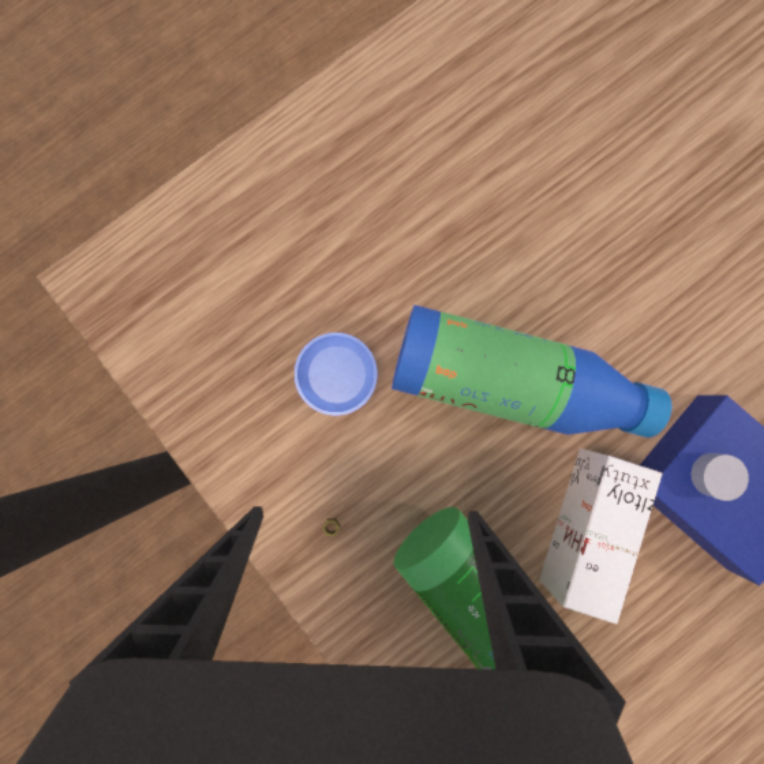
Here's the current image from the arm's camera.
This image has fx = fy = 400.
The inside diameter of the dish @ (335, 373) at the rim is 0.05 metres.
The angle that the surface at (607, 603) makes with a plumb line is 90°.
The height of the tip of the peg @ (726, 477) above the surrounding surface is 0.01 metres.
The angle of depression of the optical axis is 88°.
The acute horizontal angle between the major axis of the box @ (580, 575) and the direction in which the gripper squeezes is 73°.
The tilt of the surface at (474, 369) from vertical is 79°.
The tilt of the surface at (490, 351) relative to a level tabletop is 15°.
